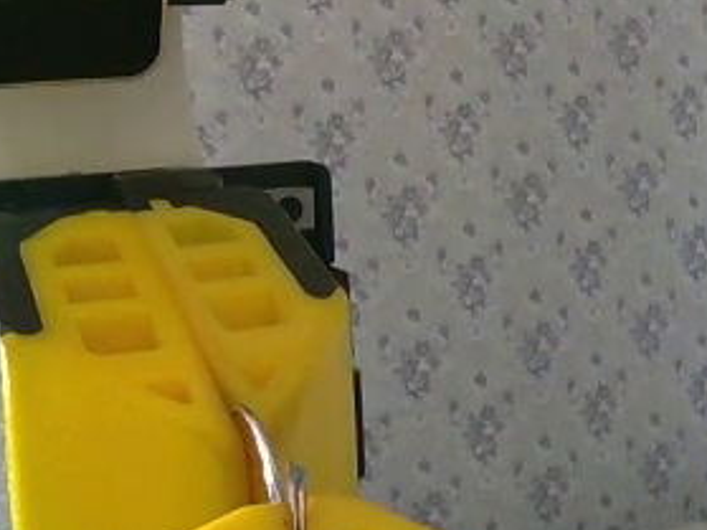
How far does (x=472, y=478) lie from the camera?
874 mm

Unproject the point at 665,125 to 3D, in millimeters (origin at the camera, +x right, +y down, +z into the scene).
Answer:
(283, -129, 915)

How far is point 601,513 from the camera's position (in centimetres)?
92.7

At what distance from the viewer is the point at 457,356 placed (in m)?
0.857

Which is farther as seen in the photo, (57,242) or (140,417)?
(57,242)

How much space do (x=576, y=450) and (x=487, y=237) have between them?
0.212 m

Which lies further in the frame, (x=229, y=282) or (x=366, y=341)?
(x=366, y=341)

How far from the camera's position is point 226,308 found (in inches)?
5.77

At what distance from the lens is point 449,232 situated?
84.4 cm

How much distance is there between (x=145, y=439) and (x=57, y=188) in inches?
3.35

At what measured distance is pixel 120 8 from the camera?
178 mm

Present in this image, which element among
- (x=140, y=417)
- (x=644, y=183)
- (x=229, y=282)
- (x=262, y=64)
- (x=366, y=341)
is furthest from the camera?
(x=644, y=183)

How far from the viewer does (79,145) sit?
0.635 ft

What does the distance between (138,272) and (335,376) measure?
3.6 cm

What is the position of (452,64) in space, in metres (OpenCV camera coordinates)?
(0.082, -0.169, 0.831)

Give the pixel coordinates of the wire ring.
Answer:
(272, 462)

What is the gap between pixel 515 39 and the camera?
2.790 feet

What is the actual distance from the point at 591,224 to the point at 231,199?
0.751 metres
